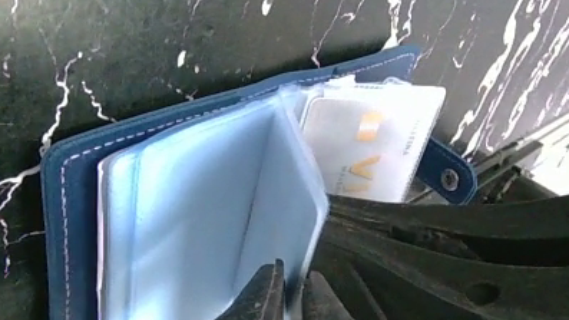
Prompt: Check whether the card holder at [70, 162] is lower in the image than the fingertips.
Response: No

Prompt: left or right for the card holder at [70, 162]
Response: Left

